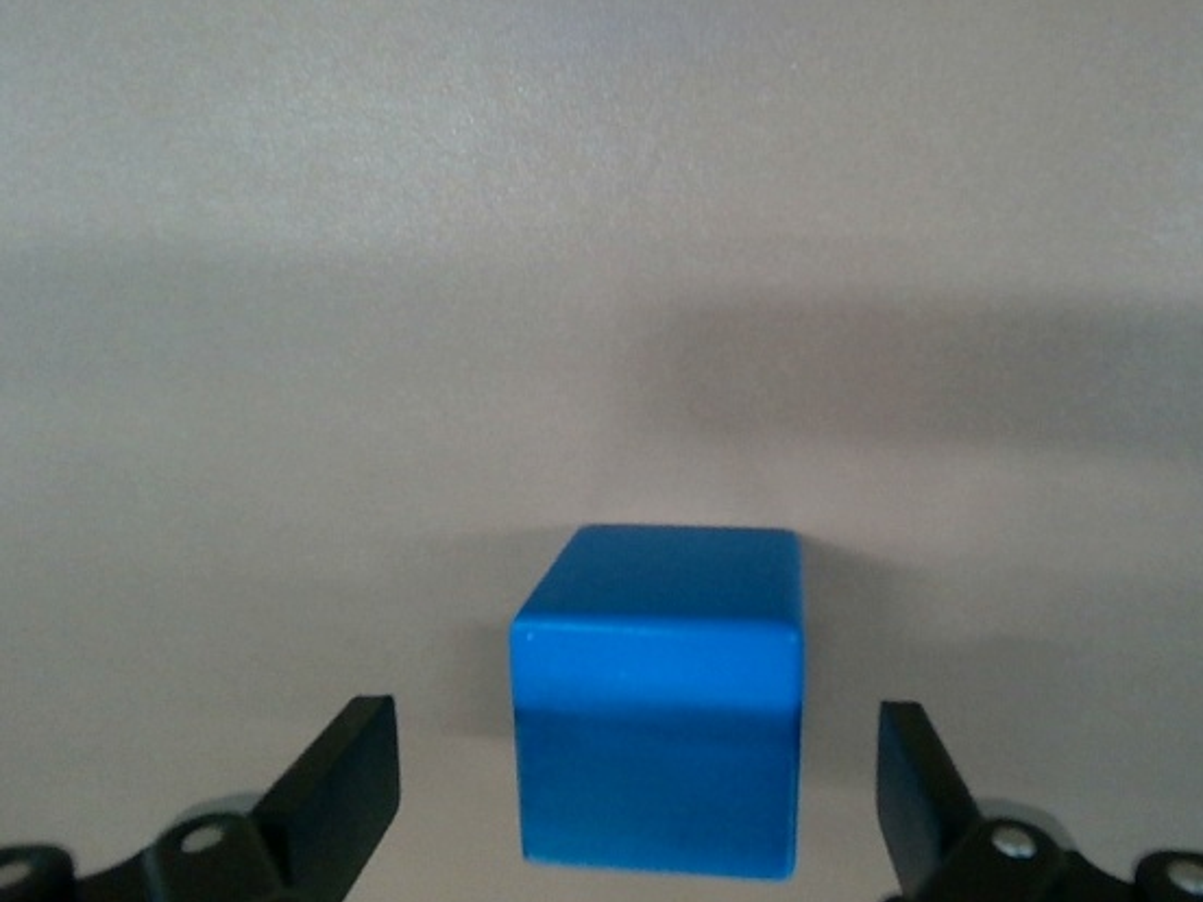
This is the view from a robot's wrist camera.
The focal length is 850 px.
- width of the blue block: 2 inches
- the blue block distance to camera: 5 inches
